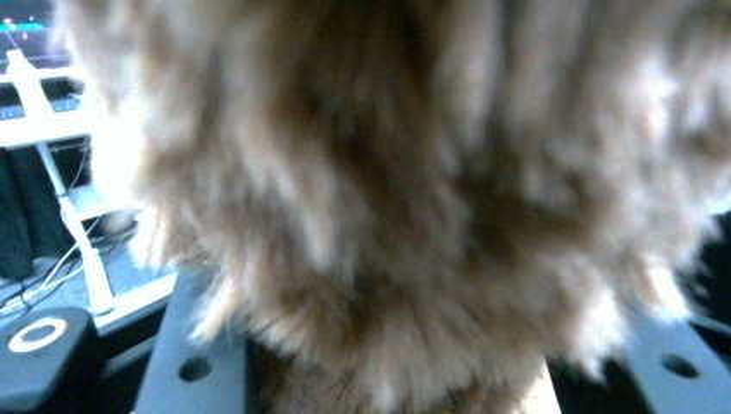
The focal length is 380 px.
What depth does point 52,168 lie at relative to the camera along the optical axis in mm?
1501

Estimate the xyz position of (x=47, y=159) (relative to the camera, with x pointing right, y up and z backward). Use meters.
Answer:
(-1.267, 0.190, -1.476)

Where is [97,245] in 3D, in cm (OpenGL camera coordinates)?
(-135.9, -19.4, -188.0)

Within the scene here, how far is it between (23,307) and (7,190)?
48.2cm

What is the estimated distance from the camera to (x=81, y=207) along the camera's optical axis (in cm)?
162.9

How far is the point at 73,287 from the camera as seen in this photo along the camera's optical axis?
5.378 ft

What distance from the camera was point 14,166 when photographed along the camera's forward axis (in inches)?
57.87

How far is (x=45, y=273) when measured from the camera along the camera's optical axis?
1.72 meters

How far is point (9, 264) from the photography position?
1.62m

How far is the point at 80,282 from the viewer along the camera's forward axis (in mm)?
1670

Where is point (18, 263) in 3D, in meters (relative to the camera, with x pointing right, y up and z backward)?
(-1.530, -0.245, -1.635)

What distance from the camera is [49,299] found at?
5.159 feet

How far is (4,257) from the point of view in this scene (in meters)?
1.60
